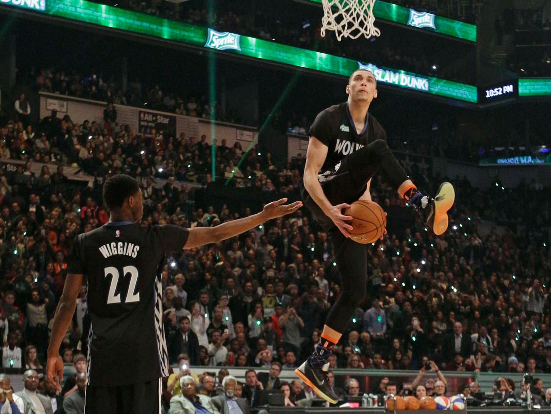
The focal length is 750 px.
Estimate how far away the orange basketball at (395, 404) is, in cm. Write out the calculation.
Endpoints: (385, 403), (405, 403)
Physical size ≈ 30.2 cm
Size in the image = 405 − 385 = 20 px
Distance from the camera = focal length × physical size / size in the image = 750 × 30.2 / 20 = 1132.5 cm
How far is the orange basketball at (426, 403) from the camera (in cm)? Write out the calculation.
Endpoints: (419, 403), (436, 403)
Physical size ≈ 25.9 cm
Size in the image = 436 − 419 = 17 px
Distance from the camera = focal length × physical size / size in the image = 750 × 25.9 / 17 = 1142.6 cm
